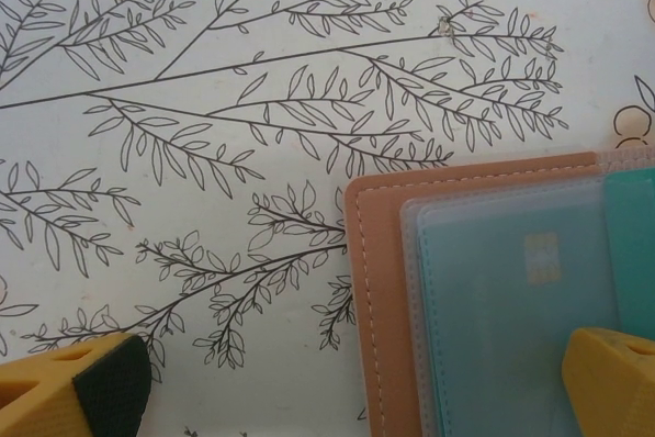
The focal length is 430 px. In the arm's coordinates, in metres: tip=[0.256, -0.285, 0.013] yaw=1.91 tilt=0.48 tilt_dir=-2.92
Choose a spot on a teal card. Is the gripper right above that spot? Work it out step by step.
Teal card: pixel (654, 203)
Spot straight below the gripper: (354, 347)
Offset right in the image ≈ 0.065 m
Offset up in the image ≈ 0.031 m
Image right, in the arm's axes = (cos(yaw), sin(yaw)) = (cos(1.91), sin(1.91)) = (-0.333, 0.943)
Image up, in the arm's axes = (-sin(yaw), cos(yaw)) = (-0.943, -0.333)
Move = offset right × image right + offset up × image up = 0.065 × (-0.333, 0.943) + 0.031 × (-0.943, -0.333) = (-0.051, 0.051) m
New position = tip + move = (0.256, -0.285) + (-0.051, 0.051) = (0.205, -0.234) m
Distance to move = √((-0.051)² + 0.051²) = 0.072 m
Lined up (within 0.02 m)? 0.072 ≥ 0.02, so no
